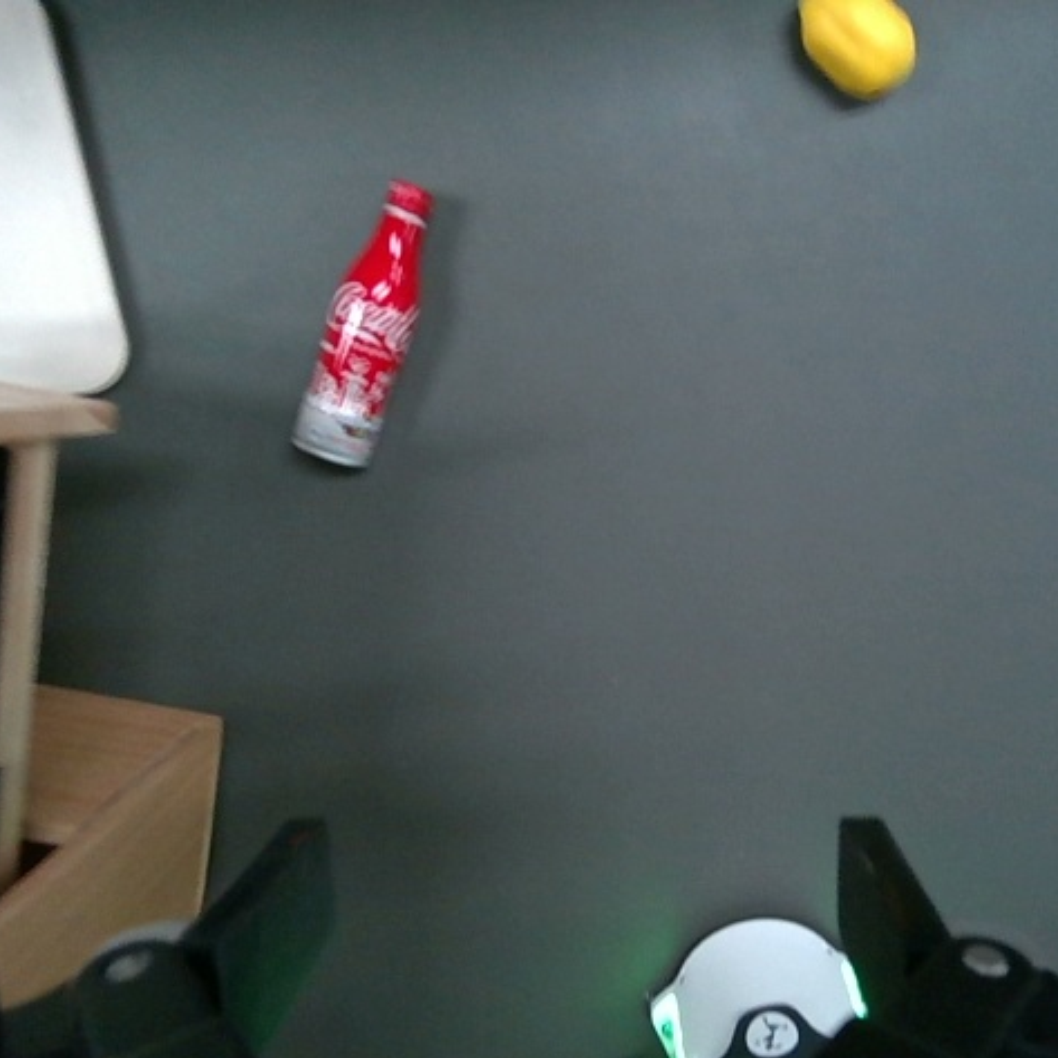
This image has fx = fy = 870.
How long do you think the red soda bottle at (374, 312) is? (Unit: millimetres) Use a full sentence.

From one end to the other, the red soda bottle at (374, 312) is roughly 195 mm.

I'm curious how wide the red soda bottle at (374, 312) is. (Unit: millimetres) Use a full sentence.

The estimated width of the red soda bottle at (374, 312) is 56 mm.

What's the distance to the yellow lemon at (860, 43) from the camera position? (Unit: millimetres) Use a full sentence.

The yellow lemon at (860, 43) lies at roughly 558 mm from the camera.

